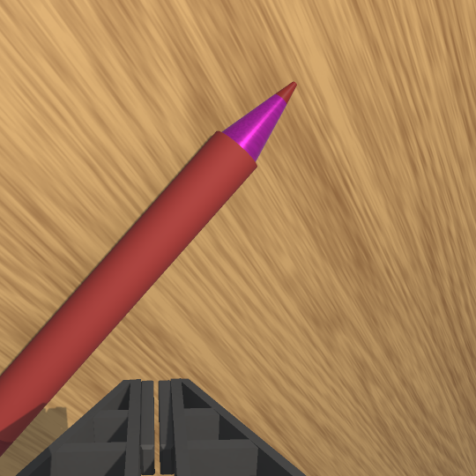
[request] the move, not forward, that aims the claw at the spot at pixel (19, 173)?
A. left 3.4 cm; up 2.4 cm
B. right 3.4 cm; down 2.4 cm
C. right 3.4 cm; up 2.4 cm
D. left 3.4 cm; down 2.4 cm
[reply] A. left 3.4 cm; up 2.4 cm
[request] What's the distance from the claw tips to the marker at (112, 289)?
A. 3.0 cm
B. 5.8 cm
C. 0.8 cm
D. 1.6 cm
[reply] B. 5.8 cm
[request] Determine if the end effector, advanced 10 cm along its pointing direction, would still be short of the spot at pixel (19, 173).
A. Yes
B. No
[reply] B. No
